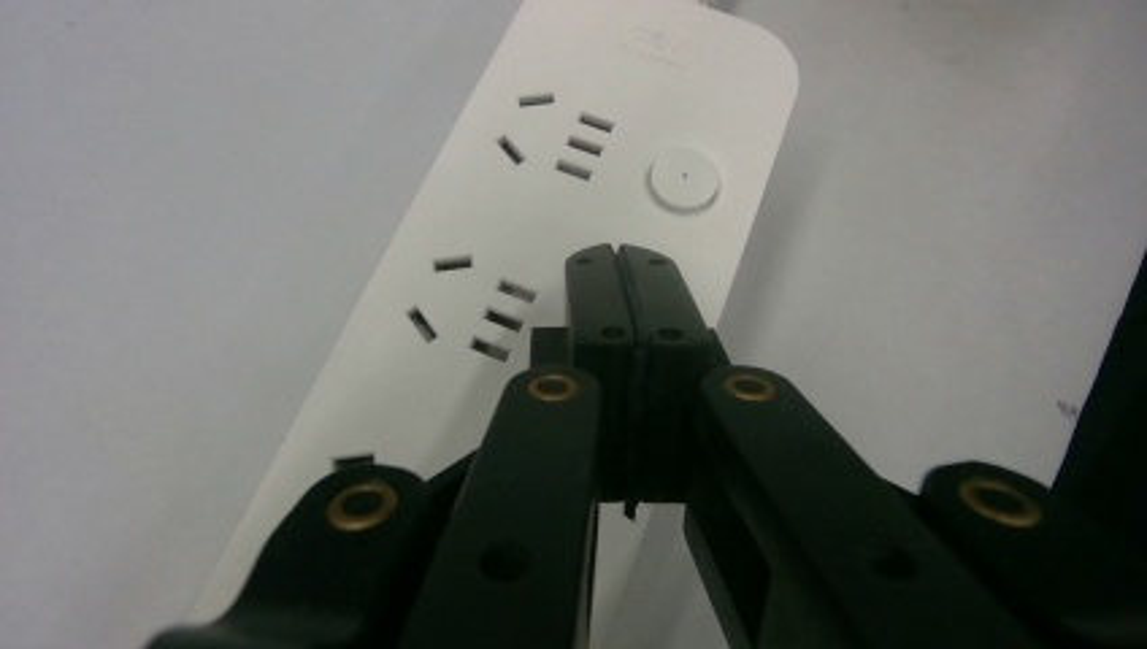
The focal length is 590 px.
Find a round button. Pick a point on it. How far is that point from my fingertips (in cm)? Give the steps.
Where the fingertips would meet: pixel (599, 299), depth ≈ 10.8 cm
Round button: pixel (683, 171), depth ≈ 12.5 cm
Forward = object depth − fingertip depth = 12.5 − 10.8 = 1.7 cm
Right of the fingertips ≈ 1.8 cm
Down from the fingertips ≈ -2.8 cm
Straight-line distance = √(forward² + right² + down²) = √(1.7² + 1.8² + (-2.8)²) = 3.7 cm
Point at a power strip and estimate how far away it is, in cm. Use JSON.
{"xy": [610, 147], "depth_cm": 12.8}
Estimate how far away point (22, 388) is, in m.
0.143
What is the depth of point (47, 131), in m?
0.165
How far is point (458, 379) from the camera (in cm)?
11.3
